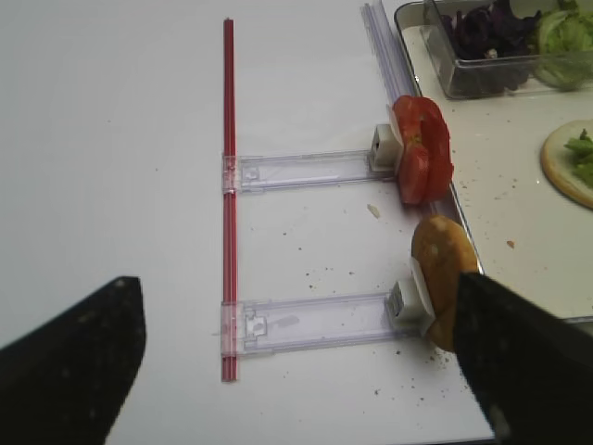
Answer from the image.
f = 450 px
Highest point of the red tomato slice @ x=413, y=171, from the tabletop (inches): 2.1
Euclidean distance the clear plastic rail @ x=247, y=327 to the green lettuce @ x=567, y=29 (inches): 16.1
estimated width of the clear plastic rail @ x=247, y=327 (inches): 1.4
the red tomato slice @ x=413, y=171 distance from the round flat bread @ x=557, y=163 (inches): 5.4
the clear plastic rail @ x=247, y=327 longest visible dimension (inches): 4.8
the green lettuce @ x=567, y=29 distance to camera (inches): 17.4
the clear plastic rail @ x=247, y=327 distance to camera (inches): 13.1
